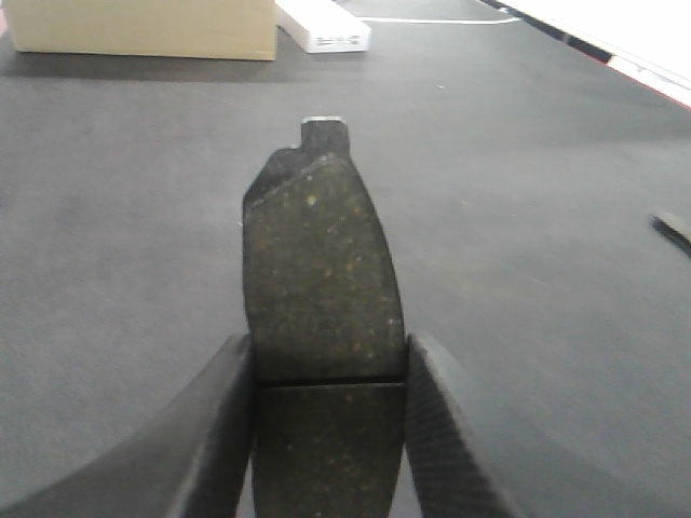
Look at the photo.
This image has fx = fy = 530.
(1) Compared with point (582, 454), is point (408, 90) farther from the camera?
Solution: Yes
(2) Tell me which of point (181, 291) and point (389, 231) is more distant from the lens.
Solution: Point (389, 231)
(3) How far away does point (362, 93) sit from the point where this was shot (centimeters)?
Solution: 95.0 centimeters
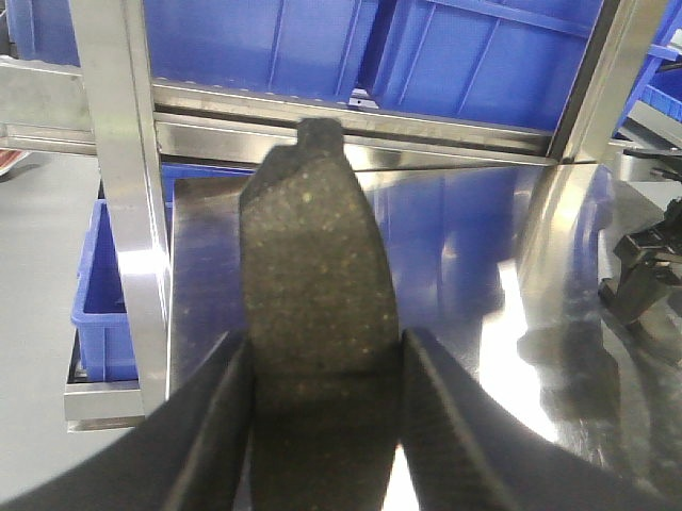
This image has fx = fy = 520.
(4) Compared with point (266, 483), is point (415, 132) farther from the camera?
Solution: Yes
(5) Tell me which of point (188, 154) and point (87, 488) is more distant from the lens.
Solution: Point (188, 154)
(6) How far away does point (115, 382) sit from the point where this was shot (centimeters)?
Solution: 91.1 centimeters
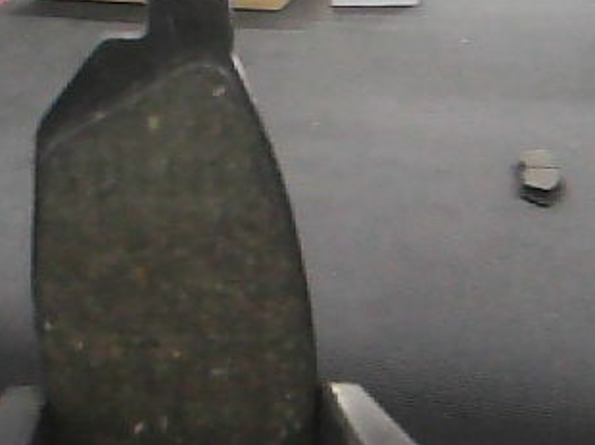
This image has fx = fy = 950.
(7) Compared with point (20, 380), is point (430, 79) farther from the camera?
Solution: Yes
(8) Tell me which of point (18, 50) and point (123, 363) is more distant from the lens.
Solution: Point (18, 50)
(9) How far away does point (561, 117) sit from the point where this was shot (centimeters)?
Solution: 112.6 centimeters
